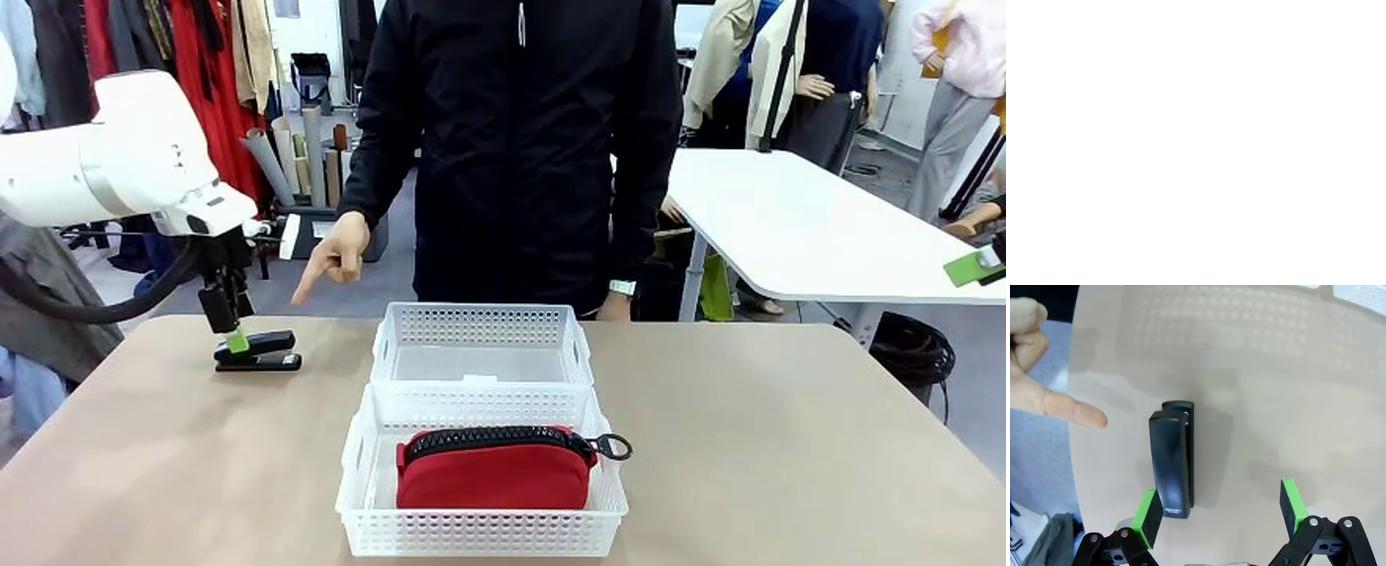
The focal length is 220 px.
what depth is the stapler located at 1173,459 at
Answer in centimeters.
18.3

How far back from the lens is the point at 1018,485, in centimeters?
149.9

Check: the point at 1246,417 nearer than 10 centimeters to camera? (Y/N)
N.

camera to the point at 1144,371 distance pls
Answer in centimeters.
22.2

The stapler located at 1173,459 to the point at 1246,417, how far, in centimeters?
8.7

